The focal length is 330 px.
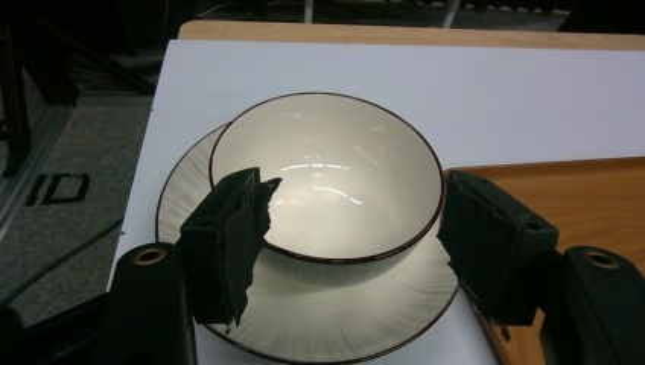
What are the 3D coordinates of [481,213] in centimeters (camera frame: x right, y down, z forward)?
(4.0, 0.8, 8.2)

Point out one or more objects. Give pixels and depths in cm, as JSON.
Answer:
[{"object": "ribbed white plate", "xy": [183, 203], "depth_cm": 20.0}, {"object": "white bowl", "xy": [327, 178], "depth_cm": 22.9}]

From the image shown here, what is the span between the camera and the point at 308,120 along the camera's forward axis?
20.7 centimetres

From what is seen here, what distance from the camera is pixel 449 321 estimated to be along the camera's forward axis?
192 mm

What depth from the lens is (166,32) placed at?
1.40 m

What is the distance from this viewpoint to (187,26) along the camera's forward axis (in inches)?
16.89

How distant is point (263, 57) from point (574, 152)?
12.77 inches

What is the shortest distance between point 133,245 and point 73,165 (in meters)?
1.07

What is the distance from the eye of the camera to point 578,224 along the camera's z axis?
24.7 centimetres

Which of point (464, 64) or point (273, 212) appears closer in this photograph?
point (273, 212)

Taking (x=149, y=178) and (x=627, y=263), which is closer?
(x=627, y=263)

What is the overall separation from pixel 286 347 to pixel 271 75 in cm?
26.4

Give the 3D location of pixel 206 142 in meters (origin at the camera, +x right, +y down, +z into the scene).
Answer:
(-0.080, -0.028, 0.225)

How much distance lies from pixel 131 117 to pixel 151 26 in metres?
0.45

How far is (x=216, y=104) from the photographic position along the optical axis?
0.983 feet

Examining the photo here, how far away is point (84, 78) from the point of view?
132.0cm

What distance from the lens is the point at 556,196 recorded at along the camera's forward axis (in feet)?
0.86

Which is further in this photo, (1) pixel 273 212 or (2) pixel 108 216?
(2) pixel 108 216
